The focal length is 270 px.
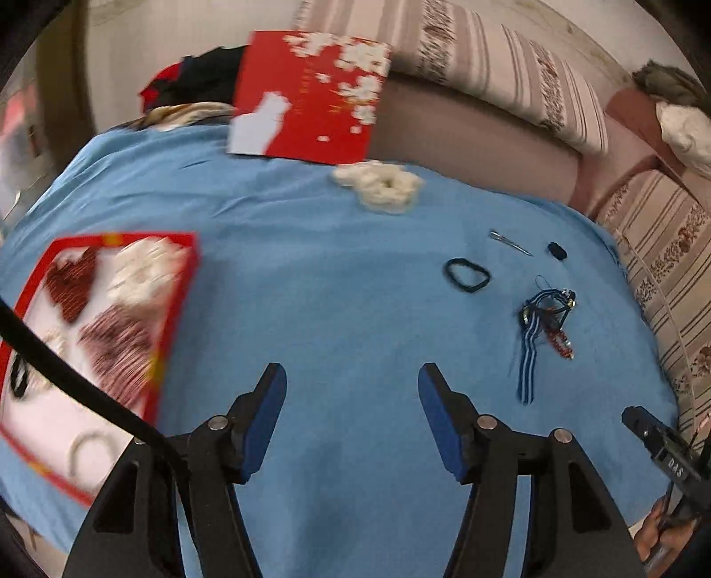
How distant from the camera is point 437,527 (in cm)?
14.9

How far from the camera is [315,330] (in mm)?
235

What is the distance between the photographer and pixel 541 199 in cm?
51.2

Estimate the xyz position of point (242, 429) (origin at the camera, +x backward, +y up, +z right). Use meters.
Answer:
(-0.067, -0.038, -0.032)

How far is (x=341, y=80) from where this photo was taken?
330 mm

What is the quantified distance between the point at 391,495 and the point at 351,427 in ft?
0.209

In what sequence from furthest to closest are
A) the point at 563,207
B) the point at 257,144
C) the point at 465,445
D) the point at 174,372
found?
the point at 563,207 → the point at 257,144 → the point at 174,372 → the point at 465,445

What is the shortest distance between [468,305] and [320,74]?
403 mm

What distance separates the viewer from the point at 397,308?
26.4cm

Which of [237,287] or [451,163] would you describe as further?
[451,163]

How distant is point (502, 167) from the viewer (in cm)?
48.5

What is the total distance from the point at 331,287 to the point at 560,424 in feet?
0.968

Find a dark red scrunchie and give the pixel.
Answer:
[71, 289]

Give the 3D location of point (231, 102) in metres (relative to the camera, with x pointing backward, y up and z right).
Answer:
(-0.441, 0.429, -0.268)

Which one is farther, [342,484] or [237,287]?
[237,287]

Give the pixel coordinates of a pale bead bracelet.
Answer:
(89, 449)

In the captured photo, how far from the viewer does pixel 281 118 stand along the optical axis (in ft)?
1.185

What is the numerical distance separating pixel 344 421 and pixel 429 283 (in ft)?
0.558

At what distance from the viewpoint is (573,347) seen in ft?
0.914
